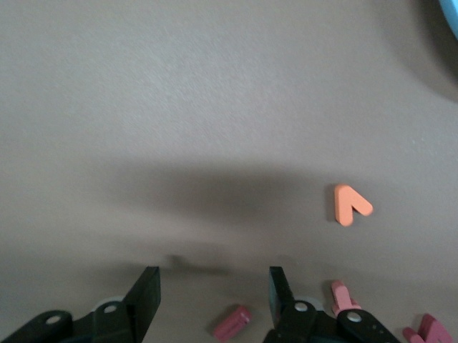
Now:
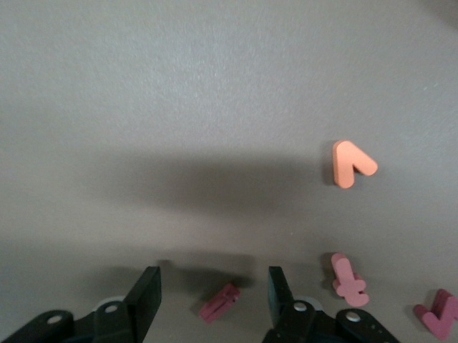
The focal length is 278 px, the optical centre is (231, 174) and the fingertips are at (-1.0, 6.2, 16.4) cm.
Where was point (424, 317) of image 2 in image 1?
[411, 339]
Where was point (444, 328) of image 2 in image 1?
out of view
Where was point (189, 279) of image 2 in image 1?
[203, 300]
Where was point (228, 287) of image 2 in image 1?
[240, 310]
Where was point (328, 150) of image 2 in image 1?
[330, 192]
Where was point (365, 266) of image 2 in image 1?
[361, 293]
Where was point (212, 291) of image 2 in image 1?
[226, 313]
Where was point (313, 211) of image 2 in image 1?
[316, 242]
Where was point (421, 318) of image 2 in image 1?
[409, 339]
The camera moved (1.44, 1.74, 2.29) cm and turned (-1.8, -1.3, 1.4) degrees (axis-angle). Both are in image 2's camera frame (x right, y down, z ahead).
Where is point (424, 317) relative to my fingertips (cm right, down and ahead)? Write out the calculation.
Match in image 1: (411, 339)
Lens distortion: small
With the camera's turn undone = (411, 339) rotated by (1.8, 1.3, -1.4) degrees = (421, 325)
Disparity in y = 325 - 317 = 8 px, too small to triangulate
Depth ≈ 16.3 cm
Right of the camera = (x - centre x) · depth / focal length = (424 - 231) · 16.3 / 278 = 11.3 cm
Down from the camera = (y - centre y) · depth / focal length = (317 - 174) · 16.3 / 278 = 8.4 cm
From the fingertips = (right, down, depth) - fingertips = (11.3, 8.4, 16.3) - (-1.0, 6.2, 16.4) = (12.3, 2.2, -0.1) cm
Between the fingers? no
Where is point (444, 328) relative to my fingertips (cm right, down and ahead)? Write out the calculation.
Match in image 1: out of view, so can't triangulate
Depth ≈ 16.4 cm
Right of the camera = (x - centre x) · depth / focal length = (444 - 231) · 16.4 / 278 = 12.6 cm
Down from the camera = (y - centre y) · depth / focal length = (328 - 174) · 16.4 / 278 = 9.1 cm
From the fingertips = (right, down, depth) - fingertips = (12.6, 9.1, 16.4) - (-1.0, 6.2, 16.4) = (13.6, 2.9, 0.0) cm
Between the fingers? no
